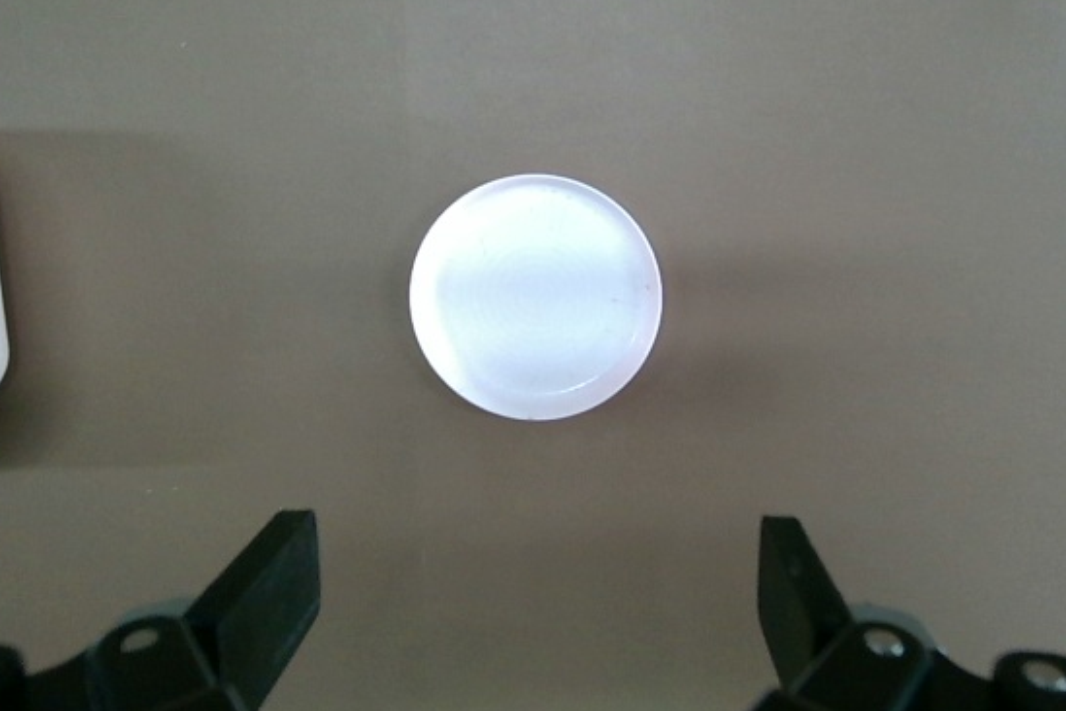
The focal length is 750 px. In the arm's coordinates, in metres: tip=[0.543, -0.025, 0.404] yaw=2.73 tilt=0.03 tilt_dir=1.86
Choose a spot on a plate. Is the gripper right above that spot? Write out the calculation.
Plate: at (534, 274)
Spot straight below the gripper: (567, 265)
Gap right in the picture ≈ -0.025 m
Gap up in the picture ≈ -0.007 m
Picture right, in the arm's axes = (cos(yaw), sin(yaw)) = (cos(2.73), sin(2.73)) = (-0.916, 0.400)
Picture up, in the arm's axes = (-sin(yaw), cos(yaw)) = (-0.400, -0.916)
Move = gap right × picture right + gap up × picture up = -0.025 × (-0.916, 0.400) + (-0.007) × (-0.400, -0.916) = (0.026, -0.004) m
Goal = tip + move = (0.543, -0.025) + (0.026, -0.004) = (0.569, -0.029) m
Length of the move = √(0.026² + (-0.004)²) = 0.026 m
Lined up (within 0.02 m)? 0.026 ≥ 0.02, so no
